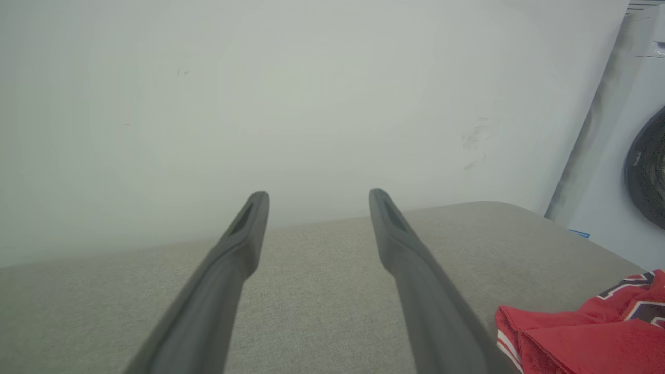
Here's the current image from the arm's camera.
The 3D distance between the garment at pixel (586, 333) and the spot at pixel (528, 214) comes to 367 millimeters.
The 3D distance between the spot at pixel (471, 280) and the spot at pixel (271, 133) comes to 447 millimeters.
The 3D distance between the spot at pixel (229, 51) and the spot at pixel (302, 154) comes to 249 millimeters.
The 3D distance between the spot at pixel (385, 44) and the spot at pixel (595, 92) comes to 863 millimeters.
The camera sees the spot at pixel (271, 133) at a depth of 549 millimeters.
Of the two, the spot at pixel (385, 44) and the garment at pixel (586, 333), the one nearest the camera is the garment at pixel (586, 333).
